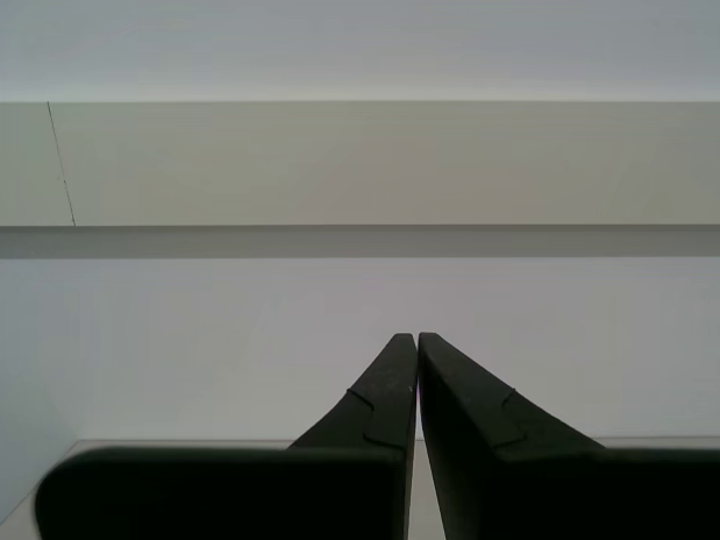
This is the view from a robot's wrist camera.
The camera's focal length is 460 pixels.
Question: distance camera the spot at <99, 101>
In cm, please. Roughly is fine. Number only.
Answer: 44

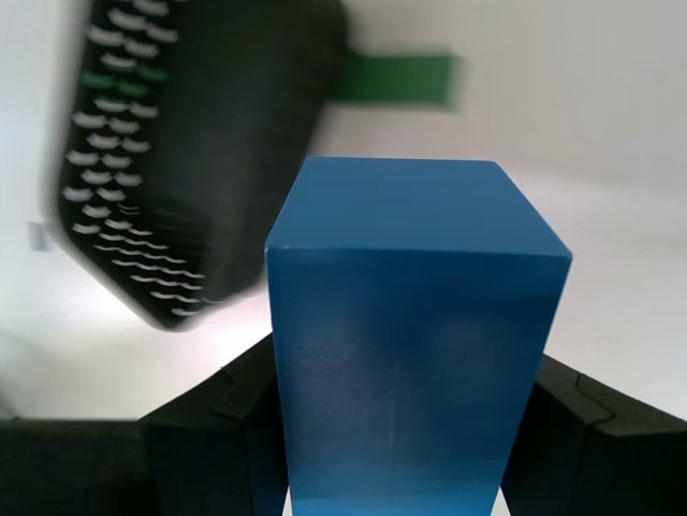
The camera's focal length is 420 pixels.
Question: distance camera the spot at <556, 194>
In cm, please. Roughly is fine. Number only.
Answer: 18

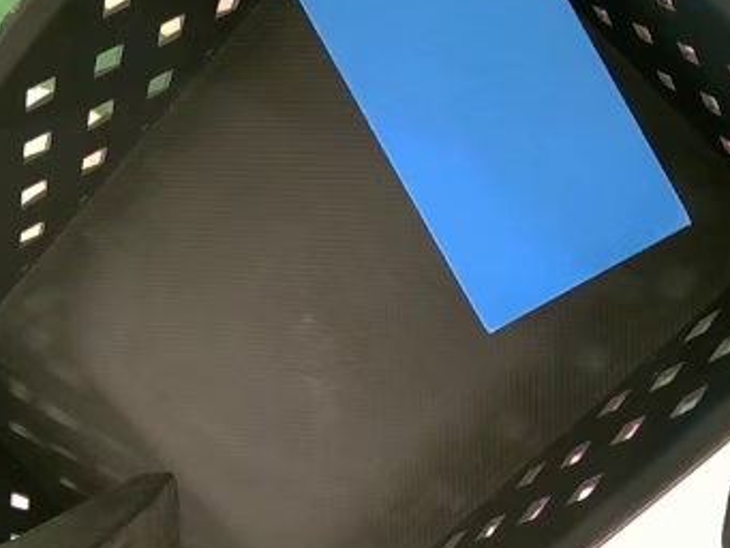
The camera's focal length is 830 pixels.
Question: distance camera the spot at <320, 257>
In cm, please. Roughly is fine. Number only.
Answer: 19

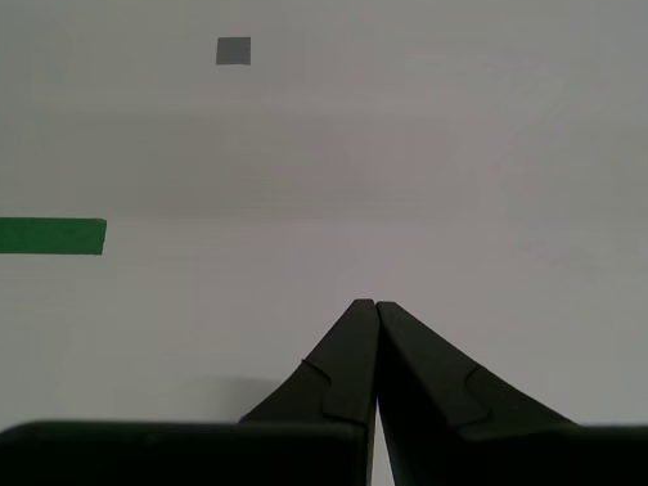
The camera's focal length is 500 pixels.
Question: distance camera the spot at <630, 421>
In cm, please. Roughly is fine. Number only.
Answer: 31

